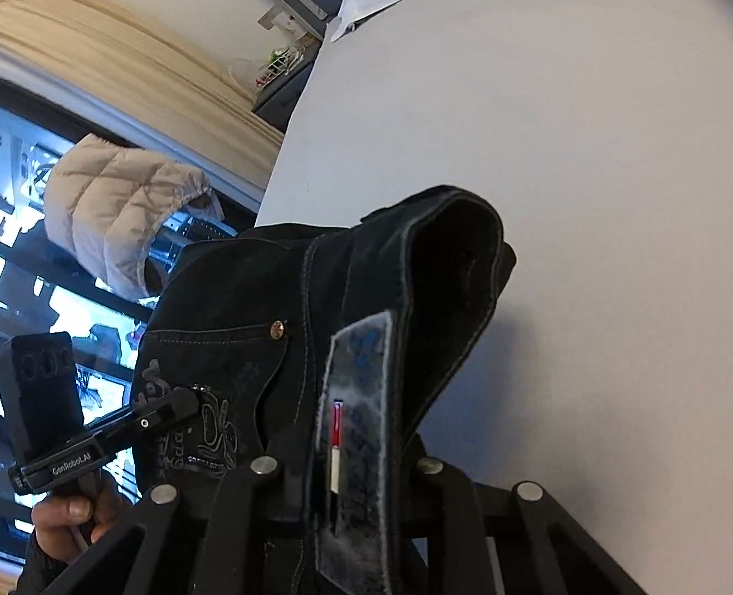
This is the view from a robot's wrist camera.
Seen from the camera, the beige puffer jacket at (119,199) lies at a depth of 83 cm.
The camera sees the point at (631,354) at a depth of 15 cm.
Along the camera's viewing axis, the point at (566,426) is 16 cm out.
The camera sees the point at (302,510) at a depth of 7 cm.
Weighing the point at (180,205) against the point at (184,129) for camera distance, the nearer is the point at (180,205).
